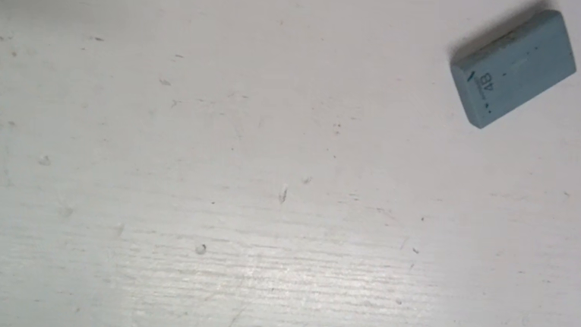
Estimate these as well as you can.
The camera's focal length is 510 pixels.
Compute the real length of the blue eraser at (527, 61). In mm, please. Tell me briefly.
47 millimeters or so.
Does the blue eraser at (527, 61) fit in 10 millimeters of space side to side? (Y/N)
N
